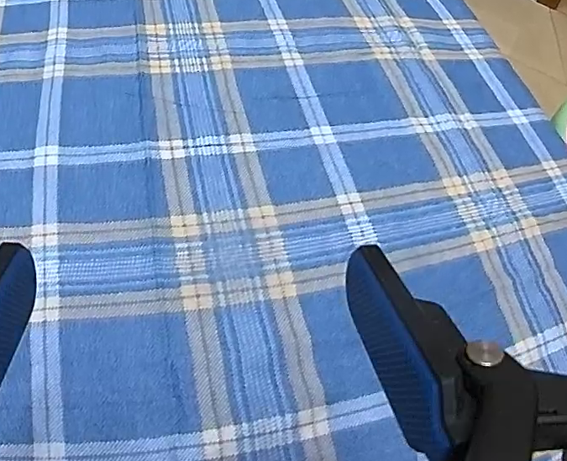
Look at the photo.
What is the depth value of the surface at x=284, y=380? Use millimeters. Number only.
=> 212
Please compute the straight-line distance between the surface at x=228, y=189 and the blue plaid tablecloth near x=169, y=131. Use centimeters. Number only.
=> 4.8
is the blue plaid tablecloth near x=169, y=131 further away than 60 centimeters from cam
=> No.
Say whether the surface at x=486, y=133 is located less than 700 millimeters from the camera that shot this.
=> Yes.
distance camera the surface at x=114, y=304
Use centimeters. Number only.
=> 21.4
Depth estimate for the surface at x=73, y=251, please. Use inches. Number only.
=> 8.7
